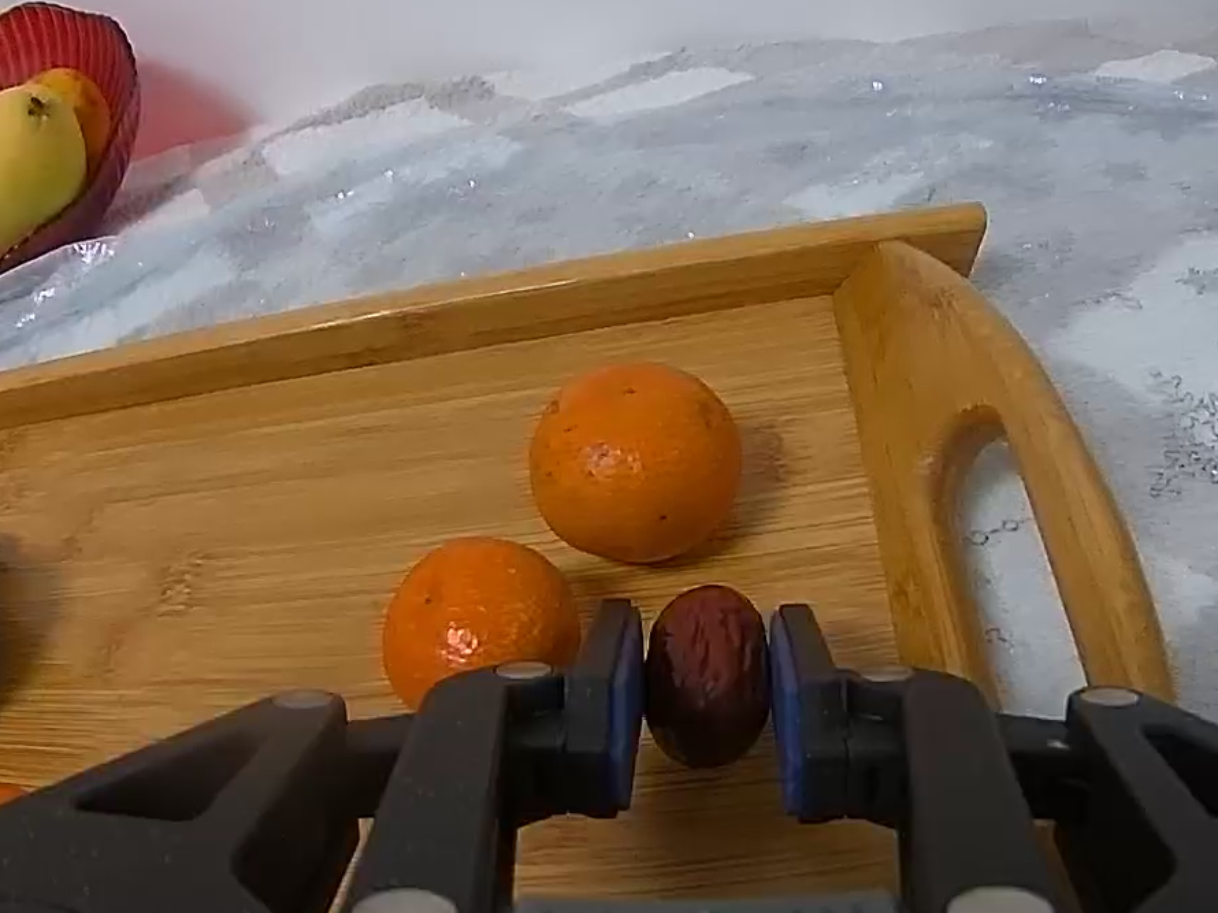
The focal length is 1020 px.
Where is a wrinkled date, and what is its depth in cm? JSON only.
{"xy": [706, 700], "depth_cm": 12.6}
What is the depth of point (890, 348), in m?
0.23
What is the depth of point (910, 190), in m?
0.34
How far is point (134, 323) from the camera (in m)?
0.36
